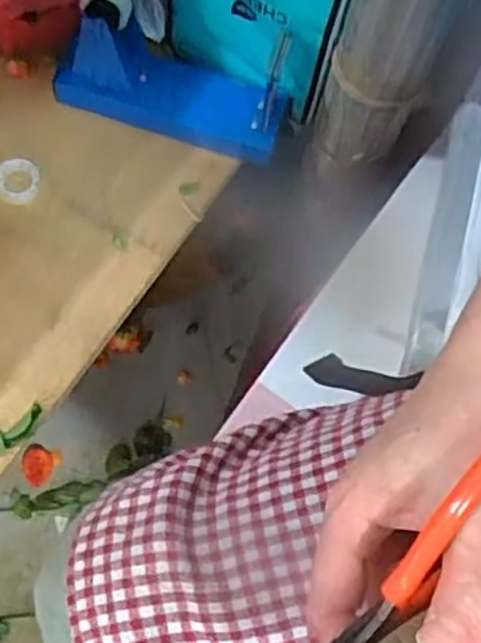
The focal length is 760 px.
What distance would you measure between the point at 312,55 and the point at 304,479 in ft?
1.159

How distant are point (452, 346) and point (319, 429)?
0.547 feet

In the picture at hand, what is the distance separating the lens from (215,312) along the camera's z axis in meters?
0.946

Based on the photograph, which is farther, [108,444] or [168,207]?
[108,444]

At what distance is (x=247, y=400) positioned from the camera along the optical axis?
56.2 cm

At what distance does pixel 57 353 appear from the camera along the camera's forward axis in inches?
23.91

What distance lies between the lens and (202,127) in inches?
26.12

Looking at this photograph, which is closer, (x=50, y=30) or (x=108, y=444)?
(x=50, y=30)

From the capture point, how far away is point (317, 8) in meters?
0.553

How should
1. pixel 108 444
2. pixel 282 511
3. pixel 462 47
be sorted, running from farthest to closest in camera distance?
pixel 108 444 → pixel 462 47 → pixel 282 511

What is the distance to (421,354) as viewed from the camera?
20.41 inches

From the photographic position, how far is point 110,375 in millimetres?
932

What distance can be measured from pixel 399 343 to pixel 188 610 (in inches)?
10.86

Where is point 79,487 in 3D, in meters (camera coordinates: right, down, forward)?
(-0.187, 0.193, 0.877)

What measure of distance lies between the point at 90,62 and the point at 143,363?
1.356 ft

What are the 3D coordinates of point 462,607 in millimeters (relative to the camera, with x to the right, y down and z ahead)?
(68, 88, 234)

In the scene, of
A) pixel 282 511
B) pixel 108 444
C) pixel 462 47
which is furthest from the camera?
pixel 108 444

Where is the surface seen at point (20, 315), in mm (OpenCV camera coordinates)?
(-181, -5, 618)

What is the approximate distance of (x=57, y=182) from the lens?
2.135ft

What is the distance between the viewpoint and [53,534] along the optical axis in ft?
2.785

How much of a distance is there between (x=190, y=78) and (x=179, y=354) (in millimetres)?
389

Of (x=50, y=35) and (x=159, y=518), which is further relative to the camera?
(x=50, y=35)

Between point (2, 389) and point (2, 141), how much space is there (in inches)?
8.79
